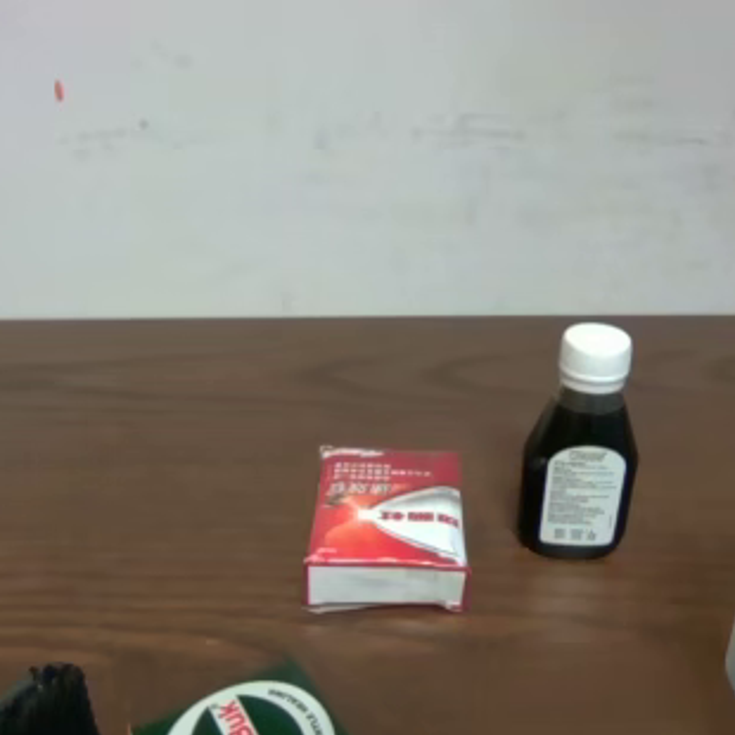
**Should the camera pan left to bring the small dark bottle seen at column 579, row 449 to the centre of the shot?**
No

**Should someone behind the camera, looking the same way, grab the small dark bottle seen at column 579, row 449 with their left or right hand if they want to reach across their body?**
Left

